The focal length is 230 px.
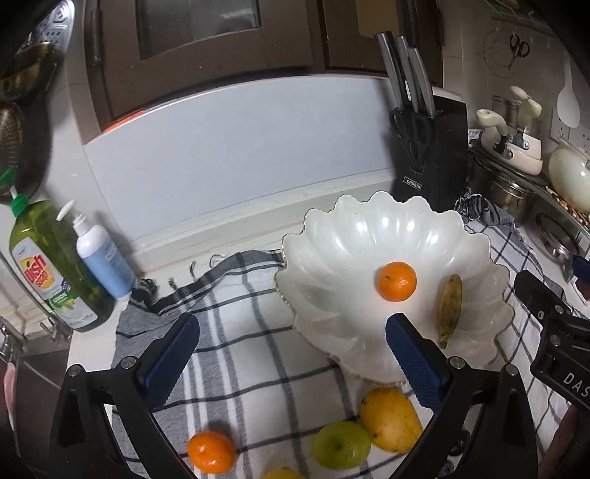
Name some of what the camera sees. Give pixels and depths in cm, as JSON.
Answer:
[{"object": "bowl", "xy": [332, 258], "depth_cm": 30.7}, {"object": "mango", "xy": [391, 420], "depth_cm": 13.5}]

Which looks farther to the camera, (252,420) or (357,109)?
(357,109)

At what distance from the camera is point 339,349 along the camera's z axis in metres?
0.19

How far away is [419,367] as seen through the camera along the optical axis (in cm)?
6.9

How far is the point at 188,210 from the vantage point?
13.19 inches

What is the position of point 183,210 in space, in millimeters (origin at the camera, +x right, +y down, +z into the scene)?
(-175, -63, 331)

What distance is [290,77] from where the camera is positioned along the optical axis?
0.26m

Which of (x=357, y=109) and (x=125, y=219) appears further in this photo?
(x=357, y=109)

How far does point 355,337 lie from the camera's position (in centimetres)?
22.7

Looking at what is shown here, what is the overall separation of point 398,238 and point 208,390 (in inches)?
12.80

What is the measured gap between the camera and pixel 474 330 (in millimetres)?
185

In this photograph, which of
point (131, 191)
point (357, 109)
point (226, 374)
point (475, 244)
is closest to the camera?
point (226, 374)

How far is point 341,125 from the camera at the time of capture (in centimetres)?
33.1

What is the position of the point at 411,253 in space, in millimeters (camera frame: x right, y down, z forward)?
(177, 5, 303)

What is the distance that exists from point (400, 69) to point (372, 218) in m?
0.24

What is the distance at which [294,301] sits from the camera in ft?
0.72

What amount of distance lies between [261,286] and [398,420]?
0.23 meters

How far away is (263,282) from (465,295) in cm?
27.6
